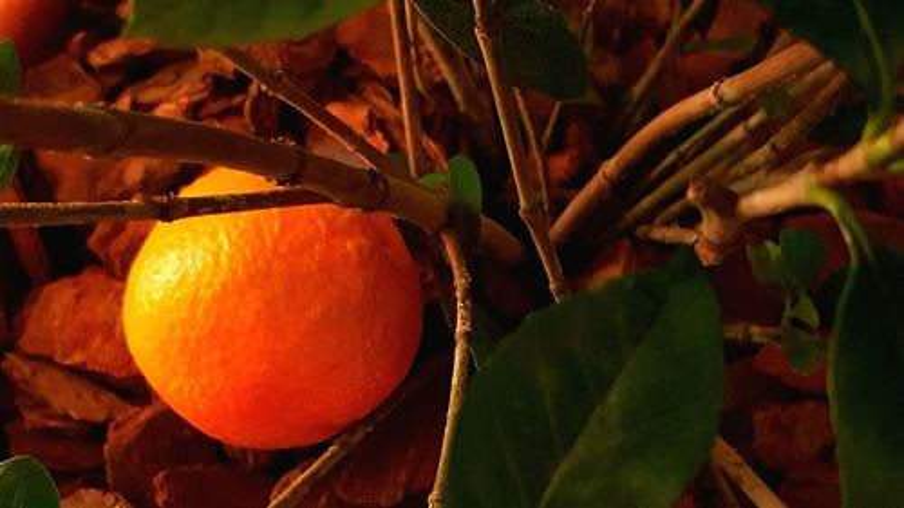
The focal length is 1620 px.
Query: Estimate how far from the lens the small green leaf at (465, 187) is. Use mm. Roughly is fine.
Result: ~366 mm.
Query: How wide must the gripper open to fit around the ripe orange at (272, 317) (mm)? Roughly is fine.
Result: ~67 mm.
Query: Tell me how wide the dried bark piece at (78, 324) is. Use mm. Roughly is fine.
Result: ~28 mm.
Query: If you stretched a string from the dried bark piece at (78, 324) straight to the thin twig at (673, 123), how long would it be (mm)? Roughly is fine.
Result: ~178 mm.
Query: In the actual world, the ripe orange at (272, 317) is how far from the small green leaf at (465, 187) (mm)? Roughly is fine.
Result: ~52 mm.
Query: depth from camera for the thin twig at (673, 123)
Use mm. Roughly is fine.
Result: ~366 mm.
